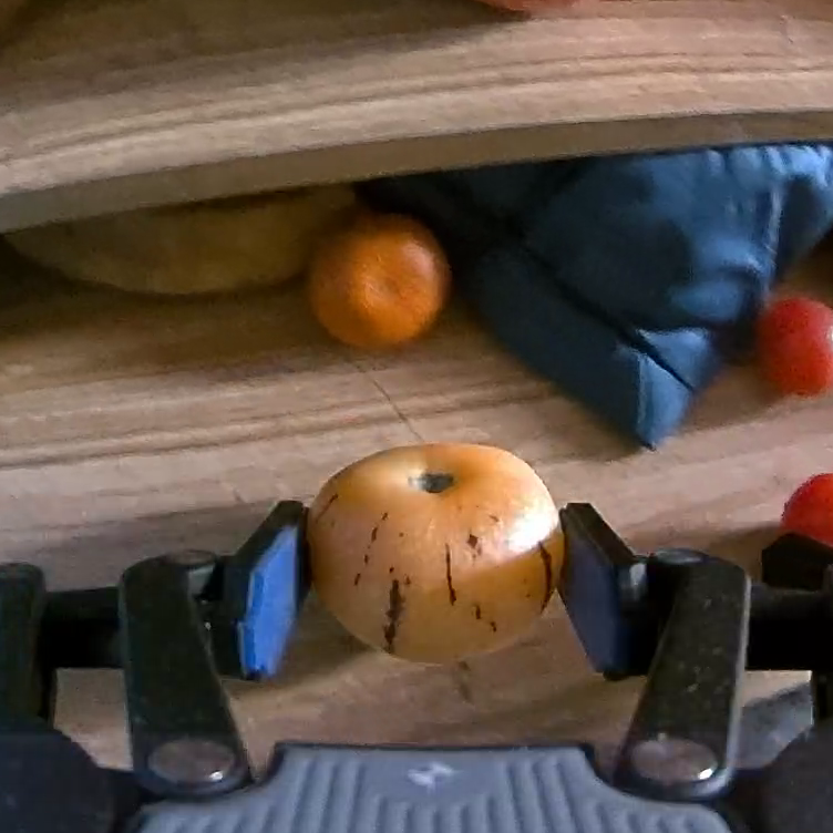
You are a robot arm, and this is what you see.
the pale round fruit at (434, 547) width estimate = 4 cm.
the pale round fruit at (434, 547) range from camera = 13 cm.
